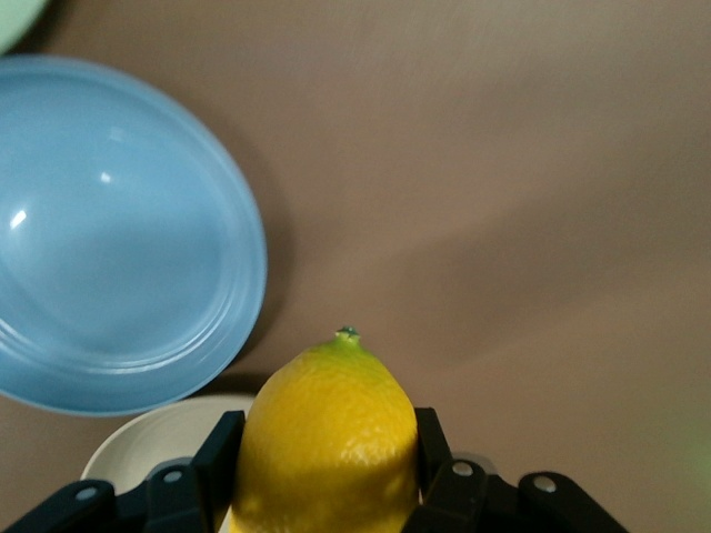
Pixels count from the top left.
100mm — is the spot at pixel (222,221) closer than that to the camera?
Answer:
No
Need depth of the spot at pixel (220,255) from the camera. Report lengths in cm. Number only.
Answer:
24.5
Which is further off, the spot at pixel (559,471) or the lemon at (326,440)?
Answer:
spot at pixel (559,471)
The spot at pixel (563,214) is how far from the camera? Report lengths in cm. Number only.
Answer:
27.4
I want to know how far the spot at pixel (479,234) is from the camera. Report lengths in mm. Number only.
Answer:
274
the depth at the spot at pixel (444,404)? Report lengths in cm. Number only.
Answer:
31.2
